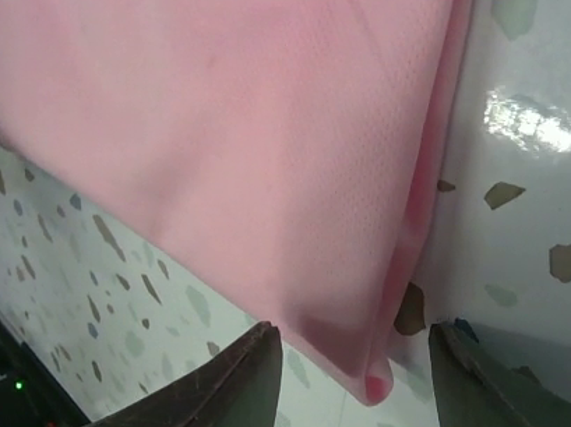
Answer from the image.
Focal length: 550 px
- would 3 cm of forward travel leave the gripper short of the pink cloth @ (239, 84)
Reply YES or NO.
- YES
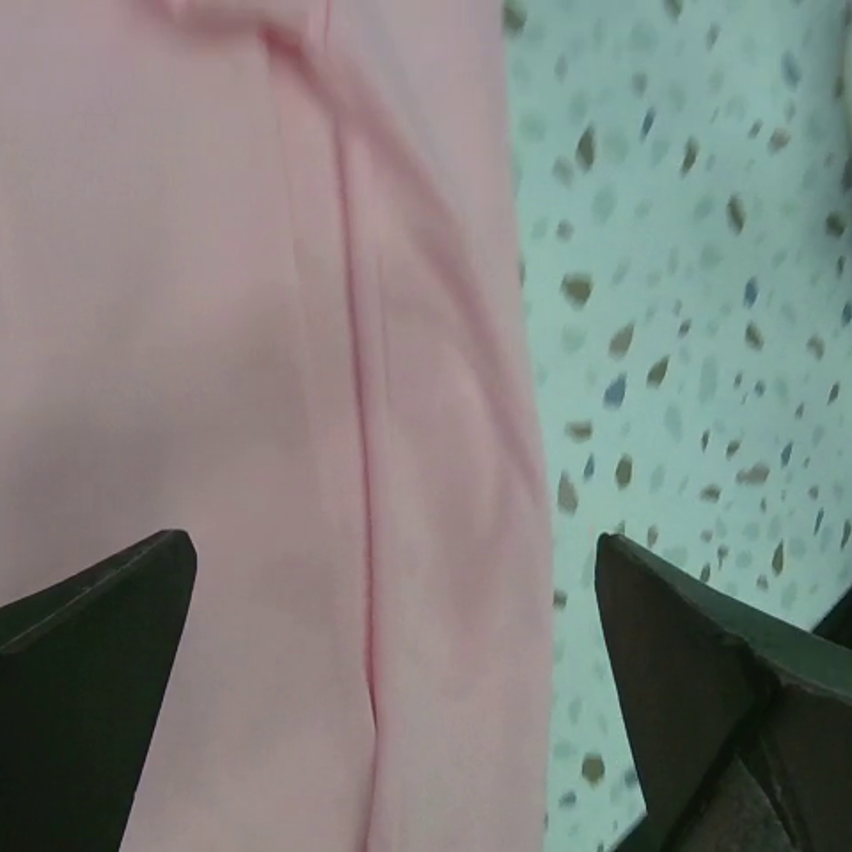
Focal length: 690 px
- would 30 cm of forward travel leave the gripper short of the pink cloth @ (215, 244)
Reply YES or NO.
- NO
